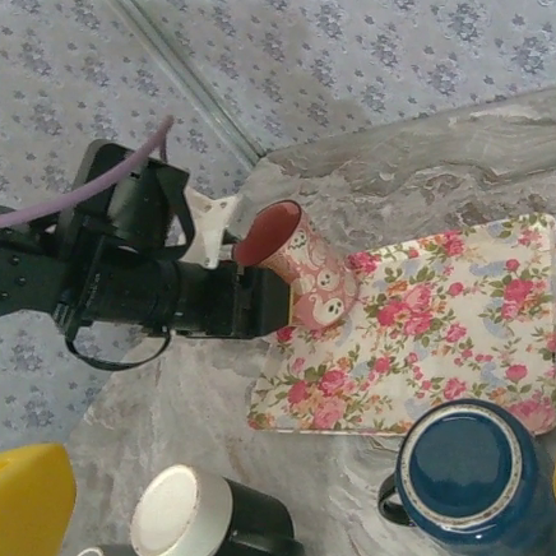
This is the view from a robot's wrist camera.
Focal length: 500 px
[request] Is rightward gripper motion going to take it toward the blue mug? (yes/no)
[reply] Yes.
[request] From the camera's view, does the gripper sit left or right of the small handle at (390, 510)?
[reply] left
[request] In the image, which vertical direction moves the gripper away from the small handle?
[reply] up
